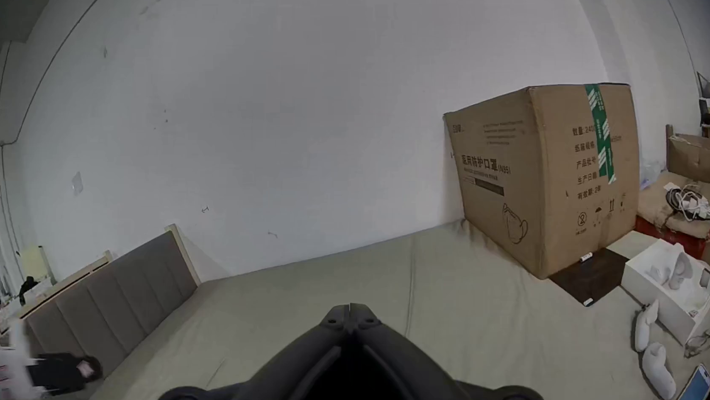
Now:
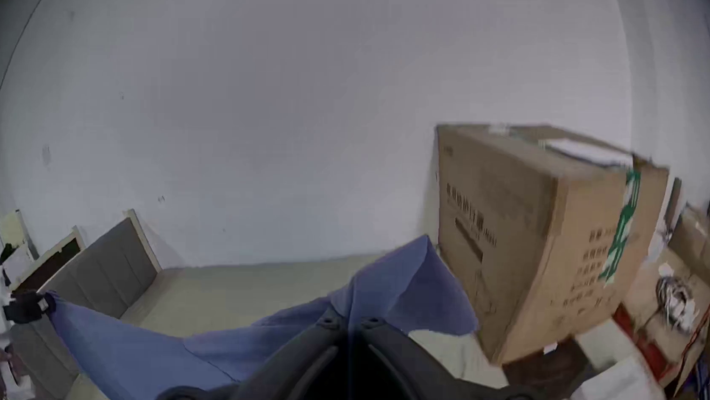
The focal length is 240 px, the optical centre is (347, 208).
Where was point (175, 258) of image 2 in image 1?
[217, 270]
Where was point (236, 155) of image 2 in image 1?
[277, 159]
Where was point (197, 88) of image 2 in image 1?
[239, 106]
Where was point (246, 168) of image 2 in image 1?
[287, 169]
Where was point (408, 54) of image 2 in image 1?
[409, 60]
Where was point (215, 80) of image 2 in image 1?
[256, 98]
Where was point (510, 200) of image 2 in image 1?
[507, 127]
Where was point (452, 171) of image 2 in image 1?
[462, 142]
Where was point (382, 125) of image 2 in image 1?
[398, 118]
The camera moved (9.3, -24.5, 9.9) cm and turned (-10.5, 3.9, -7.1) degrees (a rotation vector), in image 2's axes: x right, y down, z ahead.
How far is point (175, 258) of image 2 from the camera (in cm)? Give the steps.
Same point in image 1: (217, 270)
Lens distortion: too large to triangulate
Depth by eye ≈ 109.3 cm
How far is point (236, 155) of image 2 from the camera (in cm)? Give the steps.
Same point in image 1: (277, 159)
Lens distortion: too large to triangulate
Depth by eye ≈ 87.4 cm
